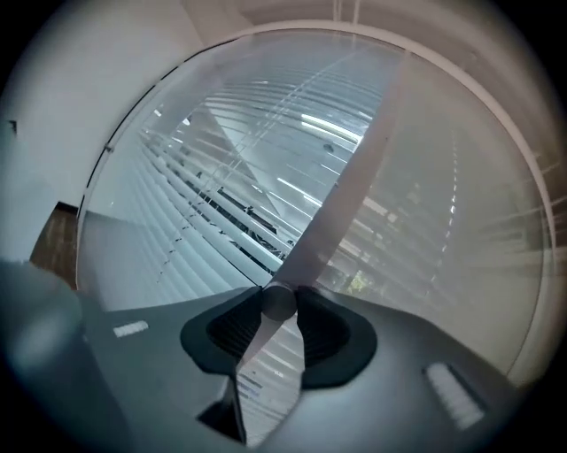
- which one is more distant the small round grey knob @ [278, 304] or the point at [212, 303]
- The small round grey knob @ [278, 304] sits farther back.
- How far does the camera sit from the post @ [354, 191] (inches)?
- It's roughly 4.3 inches from the lens.
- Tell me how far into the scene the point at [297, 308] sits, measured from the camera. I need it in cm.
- Maybe 9.4 centimetres.
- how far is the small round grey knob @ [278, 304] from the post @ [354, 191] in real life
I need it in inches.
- I'd say 4.6 inches.
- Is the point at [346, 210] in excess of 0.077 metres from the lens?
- Yes.
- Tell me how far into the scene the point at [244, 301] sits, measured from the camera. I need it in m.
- Approximately 0.073 metres.
